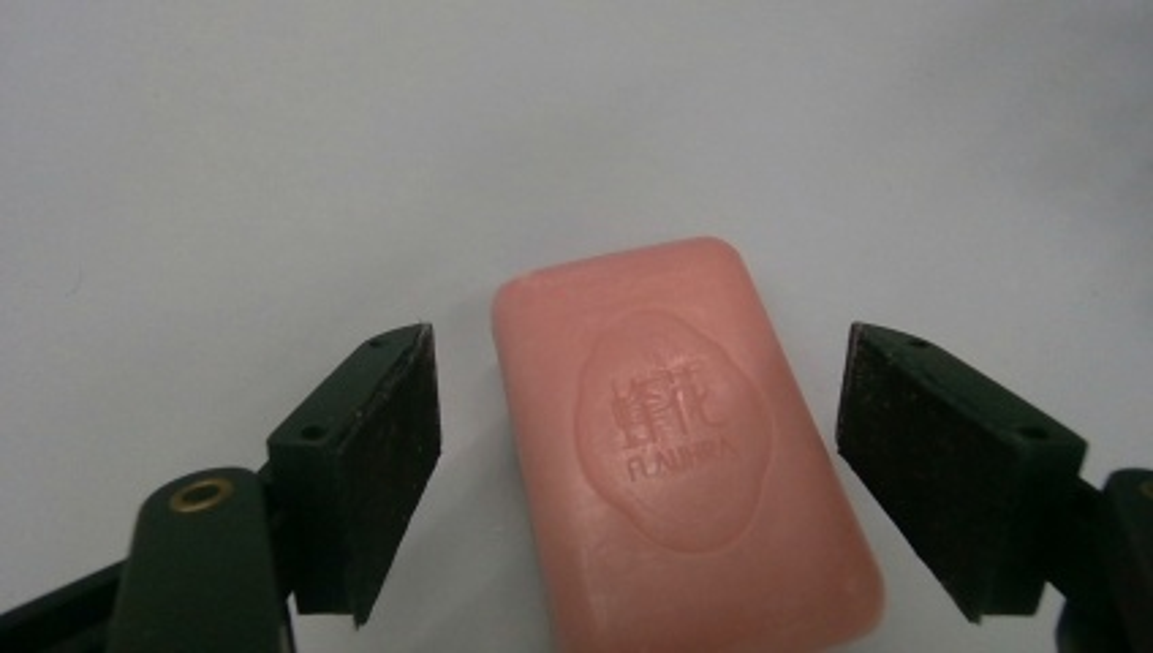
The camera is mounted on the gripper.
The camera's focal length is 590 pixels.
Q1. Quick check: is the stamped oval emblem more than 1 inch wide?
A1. yes

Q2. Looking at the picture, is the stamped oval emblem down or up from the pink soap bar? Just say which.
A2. up

